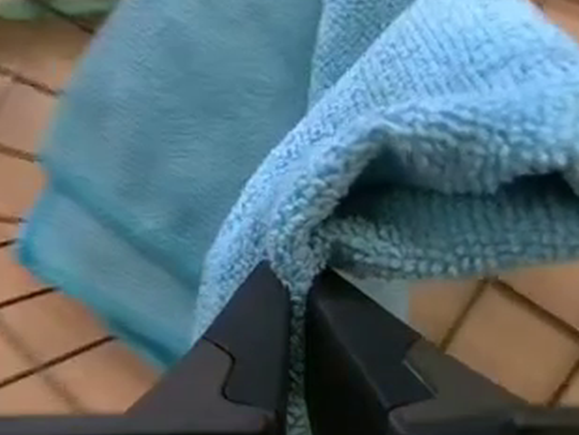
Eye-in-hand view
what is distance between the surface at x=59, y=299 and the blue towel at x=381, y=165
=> About 16.4 cm.
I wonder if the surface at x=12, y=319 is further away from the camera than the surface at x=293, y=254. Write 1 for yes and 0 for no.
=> 1
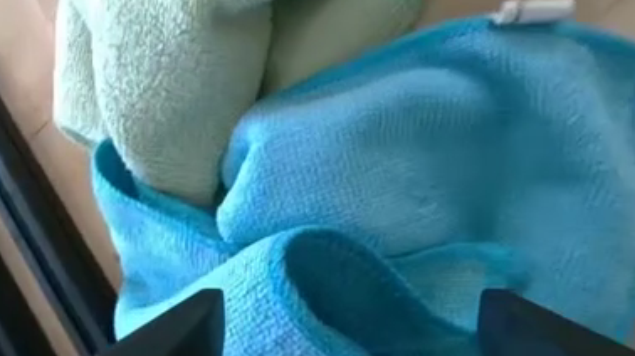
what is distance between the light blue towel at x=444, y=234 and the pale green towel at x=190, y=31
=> About 10.1 cm.
